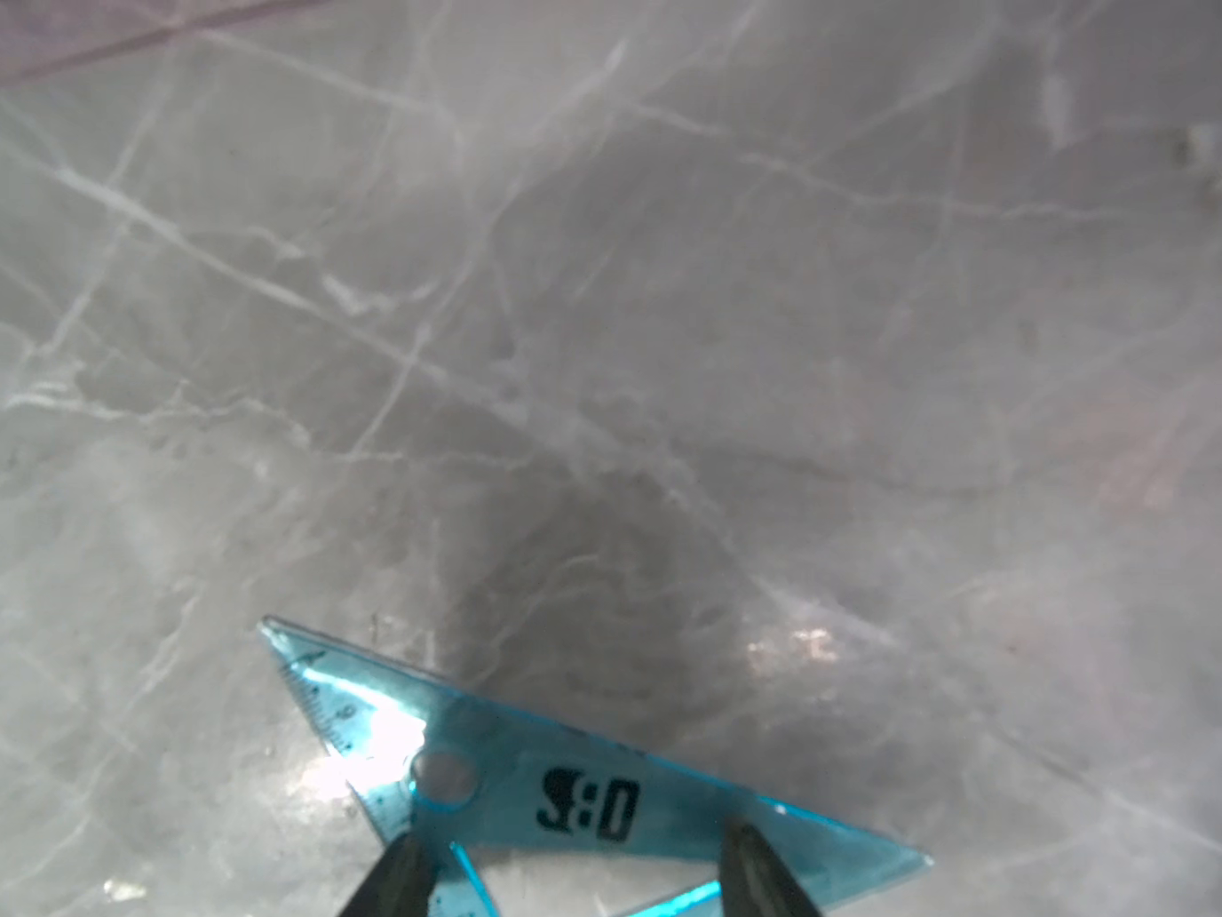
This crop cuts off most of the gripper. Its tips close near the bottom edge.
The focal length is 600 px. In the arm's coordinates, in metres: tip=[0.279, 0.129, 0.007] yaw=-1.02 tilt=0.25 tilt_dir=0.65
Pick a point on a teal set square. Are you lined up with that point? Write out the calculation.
Teal set square: pixel (584, 793)
Spot straight below the gripper: (563, 852)
Gap right in the picture ≈ 0.004 m
Gap up in the picture ≈ 0.010 m
Picture right, in the arm's axes = (cos(yaw), sin(yaw)) = (cos(-1.02), sin(-1.02)) = (0.523, -0.852)
Picture up, in the arm's axes = (-sin(yaw), cos(yaw)) = (0.852, 0.523)
Move = gap right × picture right + gap up × picture up = 0.004 × (0.523, -0.852) + 0.010 × (0.852, 0.523) = (0.011, 0.002) m
New position = tip + move = (0.279, 0.129) + (0.011, 0.002) = (0.290, 0.131) m
Length of the move = √(0.011² + 0.002²) = 0.011 m
Lined up (within 0.02 m)? 0.011 < 0.02, so yes
